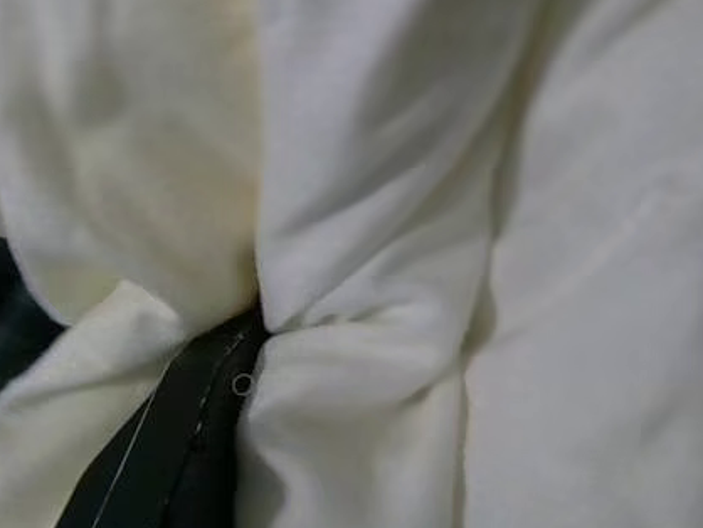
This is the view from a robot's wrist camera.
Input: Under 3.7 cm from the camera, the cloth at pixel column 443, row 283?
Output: No.
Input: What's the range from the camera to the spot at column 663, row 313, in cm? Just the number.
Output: 6.2
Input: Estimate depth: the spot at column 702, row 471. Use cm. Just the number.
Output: 6.2
